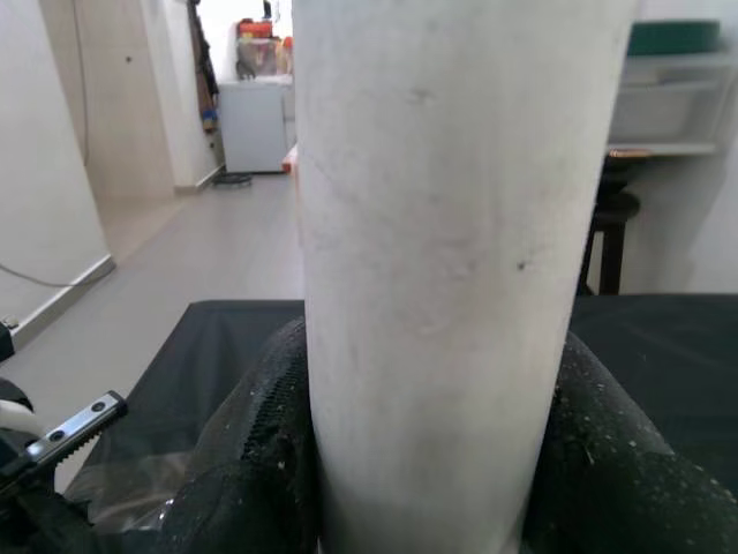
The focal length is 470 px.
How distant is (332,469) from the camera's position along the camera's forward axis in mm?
62

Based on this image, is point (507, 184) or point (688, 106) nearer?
point (507, 184)

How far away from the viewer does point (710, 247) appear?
0.862 m

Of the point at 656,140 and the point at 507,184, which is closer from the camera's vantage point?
the point at 507,184

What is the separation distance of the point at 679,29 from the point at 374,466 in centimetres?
102.1

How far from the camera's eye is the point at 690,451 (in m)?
0.359

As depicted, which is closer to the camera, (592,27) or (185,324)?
(592,27)

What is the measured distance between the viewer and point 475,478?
5.7cm

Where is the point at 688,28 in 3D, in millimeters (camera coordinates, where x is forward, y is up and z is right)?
(804, 420, 553)

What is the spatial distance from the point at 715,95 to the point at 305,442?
1.039 m

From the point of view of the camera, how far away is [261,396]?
0.215ft

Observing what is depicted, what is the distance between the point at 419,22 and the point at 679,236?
108.3 cm

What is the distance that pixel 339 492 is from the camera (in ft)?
0.204

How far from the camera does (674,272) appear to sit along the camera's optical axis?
3.111ft

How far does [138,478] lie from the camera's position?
324 mm

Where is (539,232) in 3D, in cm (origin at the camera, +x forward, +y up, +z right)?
(5.5, 0.5, 2.0)

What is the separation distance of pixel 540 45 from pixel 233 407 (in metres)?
0.058

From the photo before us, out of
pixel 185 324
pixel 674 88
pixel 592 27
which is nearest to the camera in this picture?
pixel 592 27

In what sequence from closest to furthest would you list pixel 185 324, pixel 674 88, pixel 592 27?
pixel 592 27
pixel 185 324
pixel 674 88

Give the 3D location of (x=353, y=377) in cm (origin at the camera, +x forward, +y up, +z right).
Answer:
(5.6, -1.3, -0.2)

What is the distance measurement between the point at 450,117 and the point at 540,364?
31 mm

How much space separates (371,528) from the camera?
6.1 cm

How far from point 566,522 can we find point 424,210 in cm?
4.5
